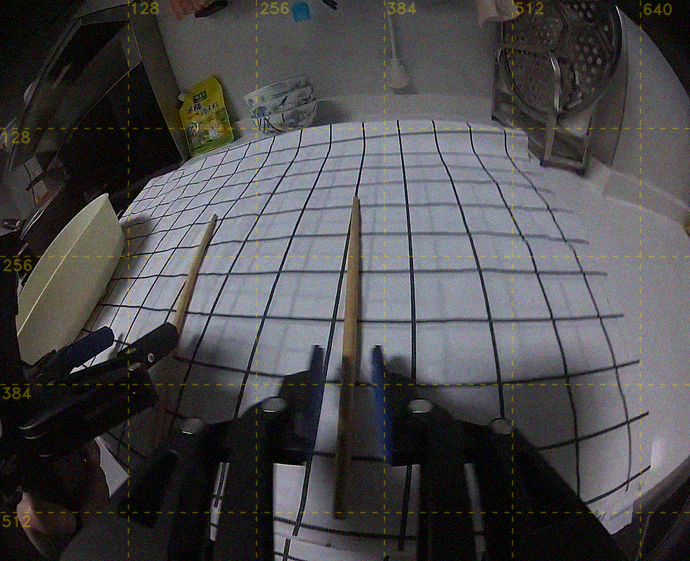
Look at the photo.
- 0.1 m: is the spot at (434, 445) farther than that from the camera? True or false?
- False
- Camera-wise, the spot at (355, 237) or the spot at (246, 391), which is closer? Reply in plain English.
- Measured from the camera, the closer of the spot at (355, 237) and the spot at (246, 391) is the spot at (246, 391).
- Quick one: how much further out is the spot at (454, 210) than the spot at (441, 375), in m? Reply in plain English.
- Along the optical axis, the spot at (454, 210) is offset behind the spot at (441, 375) by 0.078 m.
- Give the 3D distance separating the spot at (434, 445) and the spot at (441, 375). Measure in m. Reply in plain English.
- The 3D distance between the spot at (434, 445) and the spot at (441, 375) comes to 0.070 m.
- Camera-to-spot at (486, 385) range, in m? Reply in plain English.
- The spot at (486, 385) is at a depth of 0.117 m.
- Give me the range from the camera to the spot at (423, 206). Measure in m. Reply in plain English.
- The spot at (423, 206) is at a depth of 0.213 m.
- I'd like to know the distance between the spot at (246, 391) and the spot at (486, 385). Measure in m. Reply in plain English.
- The distance separating the spot at (246, 391) and the spot at (486, 385) is roughly 0.131 m.
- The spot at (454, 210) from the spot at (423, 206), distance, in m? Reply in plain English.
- The direct distance between the spot at (454, 210) and the spot at (423, 206) works out to 0.027 m.
